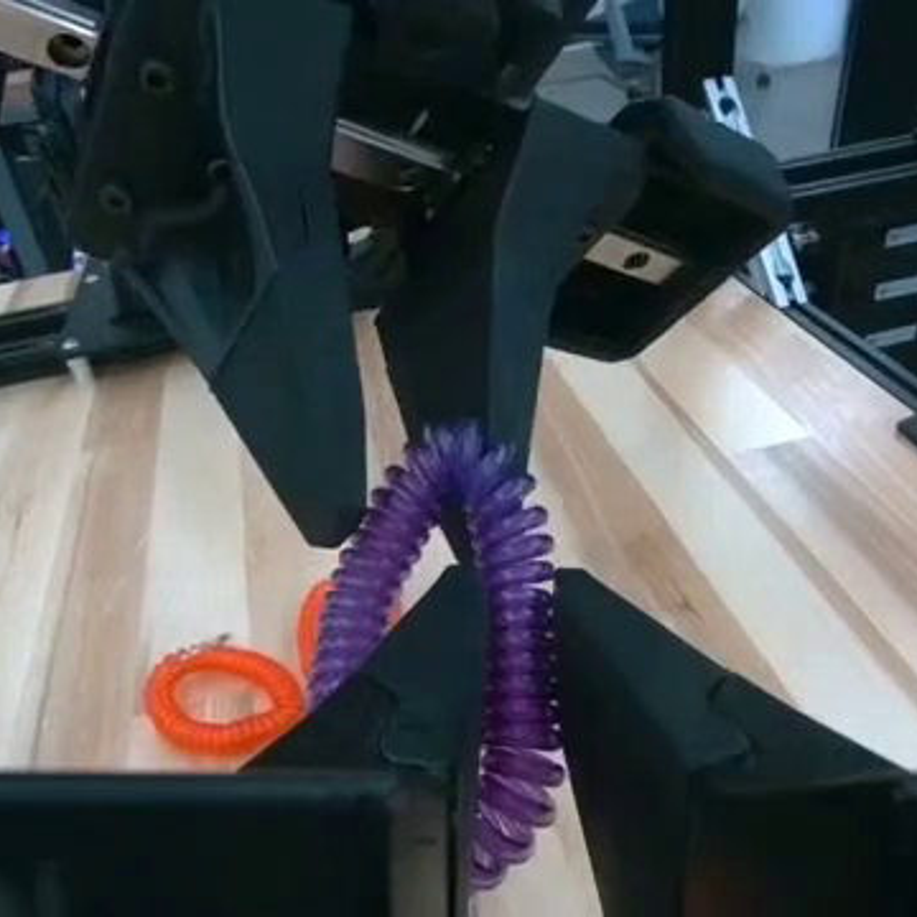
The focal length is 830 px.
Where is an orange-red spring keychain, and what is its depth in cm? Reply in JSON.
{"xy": [227, 739], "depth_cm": 28.6}
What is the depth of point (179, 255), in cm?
14.2
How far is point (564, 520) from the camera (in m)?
0.37
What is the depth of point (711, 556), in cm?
34.0
